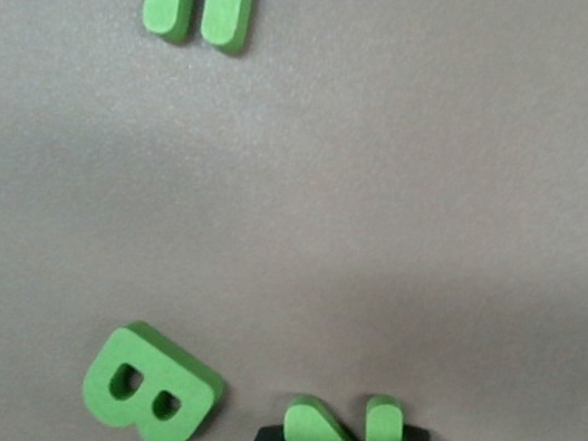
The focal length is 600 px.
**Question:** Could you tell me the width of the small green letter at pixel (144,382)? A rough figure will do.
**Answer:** 3 cm

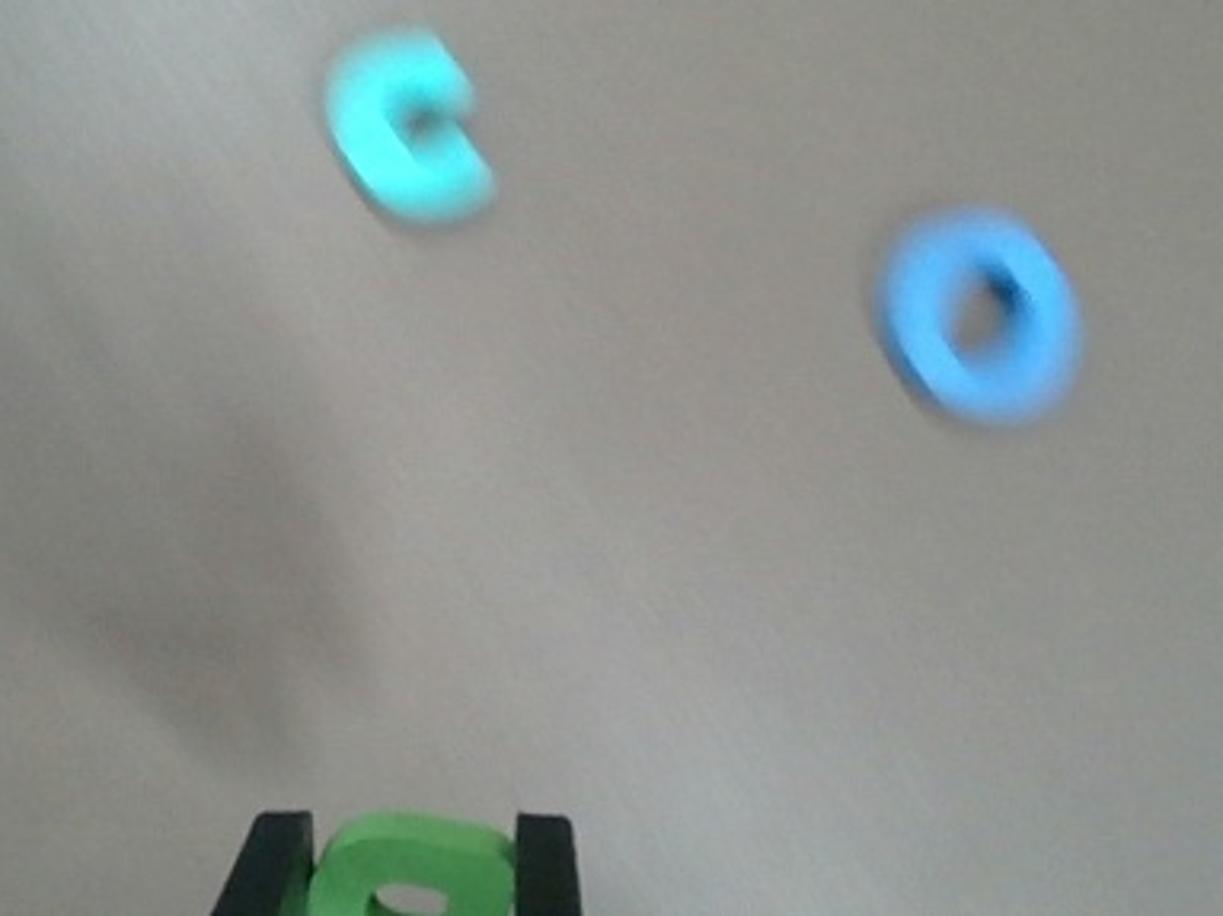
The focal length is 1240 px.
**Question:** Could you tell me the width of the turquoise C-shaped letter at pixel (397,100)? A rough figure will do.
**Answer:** 2 cm

